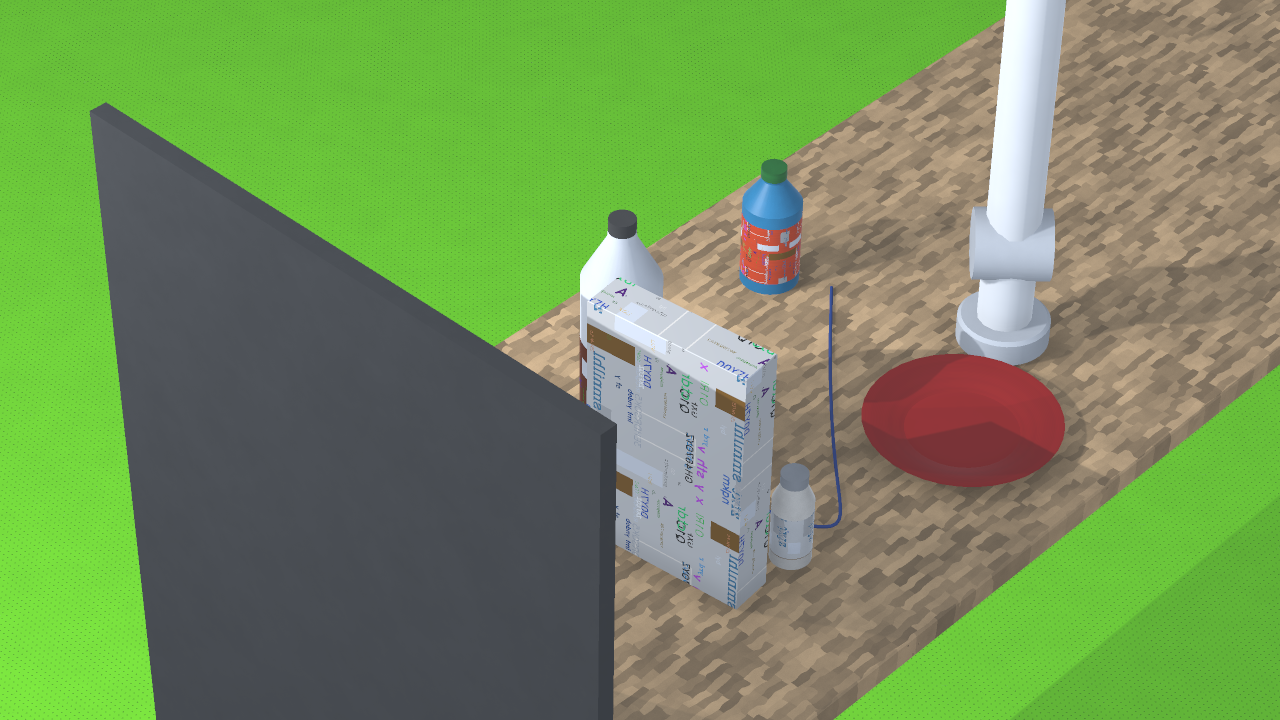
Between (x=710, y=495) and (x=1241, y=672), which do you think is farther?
(x=1241, y=672)

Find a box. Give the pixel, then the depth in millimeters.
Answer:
[685, 438], 3457 millimeters

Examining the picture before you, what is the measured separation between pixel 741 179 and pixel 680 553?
212.7 cm

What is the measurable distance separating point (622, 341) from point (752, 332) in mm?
482

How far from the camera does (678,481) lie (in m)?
3.501

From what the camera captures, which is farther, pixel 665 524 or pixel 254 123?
pixel 254 123

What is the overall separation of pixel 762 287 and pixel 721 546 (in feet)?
1.701

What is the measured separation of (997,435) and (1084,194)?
1.535 ft

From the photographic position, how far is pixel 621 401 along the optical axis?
11.455 ft

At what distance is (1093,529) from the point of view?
16.357ft

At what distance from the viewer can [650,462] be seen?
3.513 meters

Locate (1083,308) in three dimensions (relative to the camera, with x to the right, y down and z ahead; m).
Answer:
(0.511, -0.059, 3.941)

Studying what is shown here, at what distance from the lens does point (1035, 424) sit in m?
3.768

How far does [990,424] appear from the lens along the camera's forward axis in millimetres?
3776

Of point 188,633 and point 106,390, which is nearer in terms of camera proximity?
point 188,633

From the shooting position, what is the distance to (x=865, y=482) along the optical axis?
3706 millimetres

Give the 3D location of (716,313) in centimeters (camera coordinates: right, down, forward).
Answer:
(8.8, -5.3, 392.5)

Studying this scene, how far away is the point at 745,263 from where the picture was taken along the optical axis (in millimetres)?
3943
